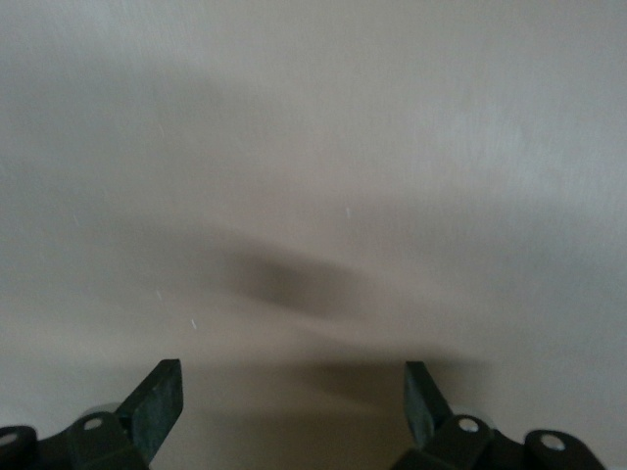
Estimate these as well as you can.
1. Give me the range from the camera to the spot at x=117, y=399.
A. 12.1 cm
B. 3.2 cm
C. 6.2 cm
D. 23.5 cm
D. 23.5 cm
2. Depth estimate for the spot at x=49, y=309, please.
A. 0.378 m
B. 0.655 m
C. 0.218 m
C. 0.218 m
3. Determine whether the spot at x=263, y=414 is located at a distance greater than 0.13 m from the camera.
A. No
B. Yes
B. Yes
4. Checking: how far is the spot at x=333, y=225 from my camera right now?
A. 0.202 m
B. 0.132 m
A. 0.202 m
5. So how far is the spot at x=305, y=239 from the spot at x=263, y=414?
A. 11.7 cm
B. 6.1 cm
A. 11.7 cm
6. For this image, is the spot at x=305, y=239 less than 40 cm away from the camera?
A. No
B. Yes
B. Yes
